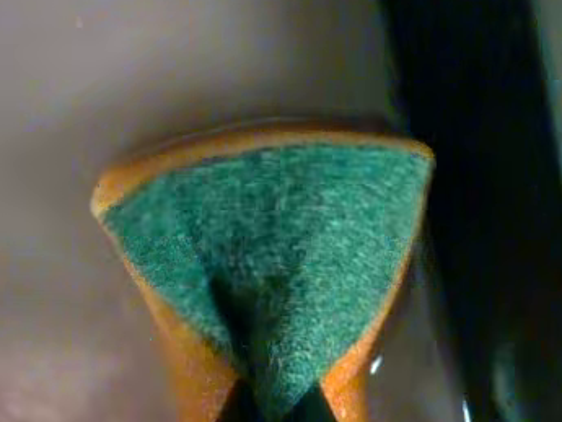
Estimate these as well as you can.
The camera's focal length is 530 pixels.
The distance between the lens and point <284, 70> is 10.4 cm.
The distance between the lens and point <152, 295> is 9.6 cm.
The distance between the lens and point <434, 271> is 10.8 cm.
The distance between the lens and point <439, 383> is 11.0 cm.
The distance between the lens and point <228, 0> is 10.3 cm.
